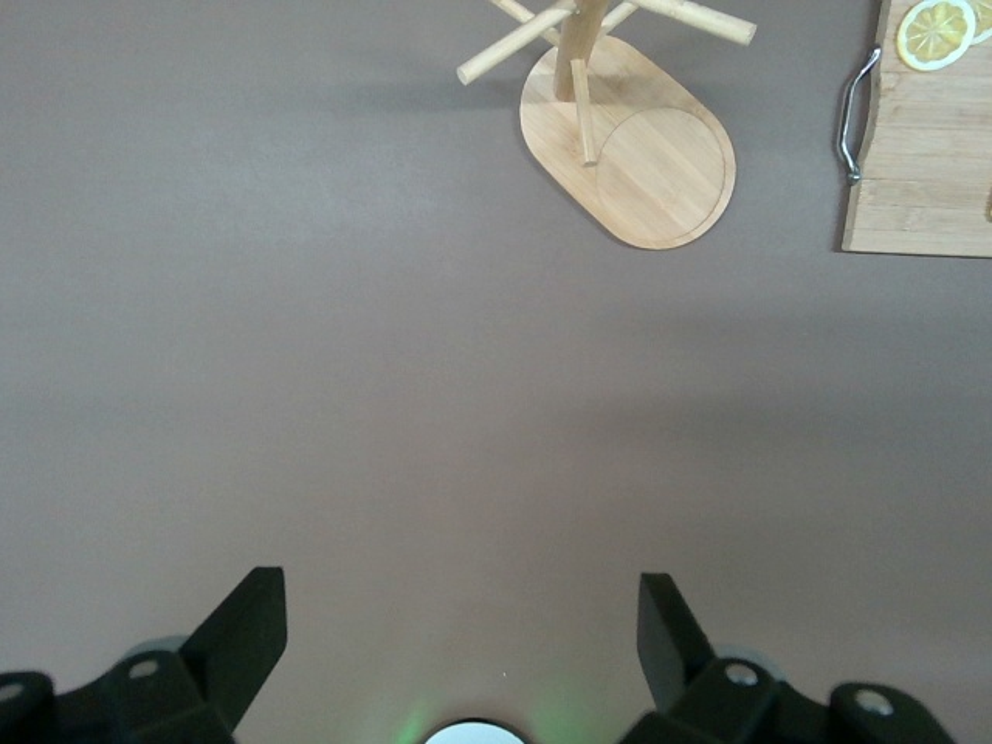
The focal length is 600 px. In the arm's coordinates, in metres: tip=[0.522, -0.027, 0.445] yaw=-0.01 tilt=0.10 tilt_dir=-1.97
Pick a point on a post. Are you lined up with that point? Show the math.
Post: pixel (580, 31)
Spot straight below the gripper: (507, 358)
Gap right in the picture ~ 0.055 m
Gap up in the picture ~ 0.234 m
Picture right, in the arm's axes = (cos(yaw), sin(yaw)) = (cos(-0.01), sin(-0.01)) = (1.000, -0.010)
Picture up, in the arm's axes = (-sin(yaw), cos(yaw)) = (0.010, 1.000)
Move = gap right * picture right + gap up * picture up = 0.055 * (1.000, -0.010) + 0.234 * (0.010, 1.000) = (0.057, 0.233) m
Goal = tip + move = (0.522, -0.027) + (0.057, 0.233) = (0.579, 0.206) m
Length of the move = sqrt(0.057**2 + 0.233**2) = 0.240 m
Lined up (within 0.02 m)? 0.240 >= 0.02, so no
